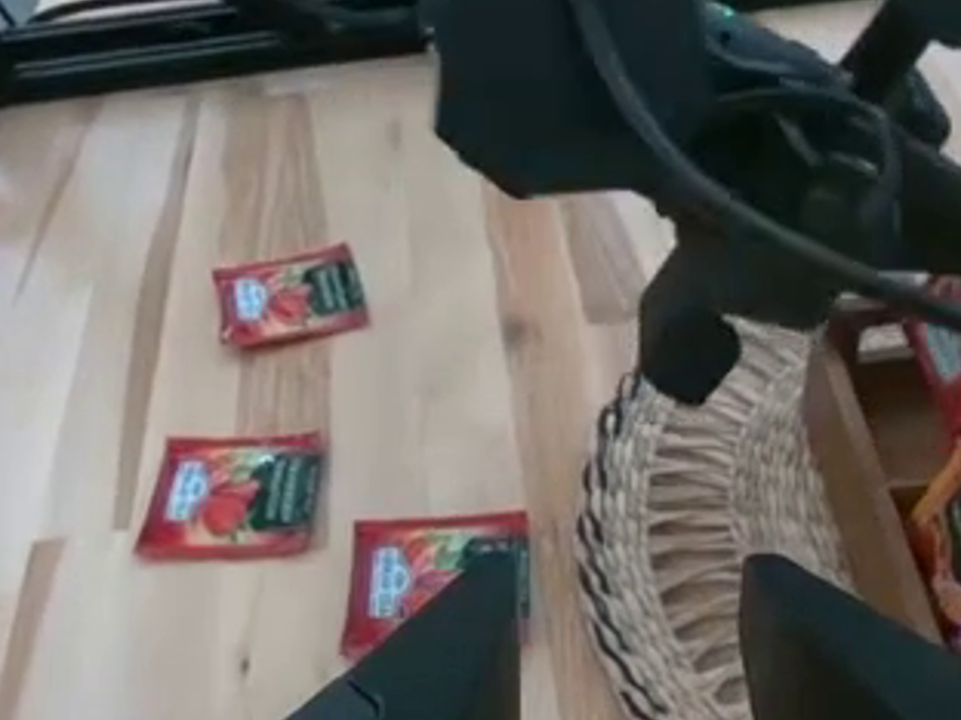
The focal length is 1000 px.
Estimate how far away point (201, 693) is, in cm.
39.0
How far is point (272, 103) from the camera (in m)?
0.665
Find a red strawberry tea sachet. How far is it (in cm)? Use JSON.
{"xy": [291, 300], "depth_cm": 53.3}
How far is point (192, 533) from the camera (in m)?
0.437
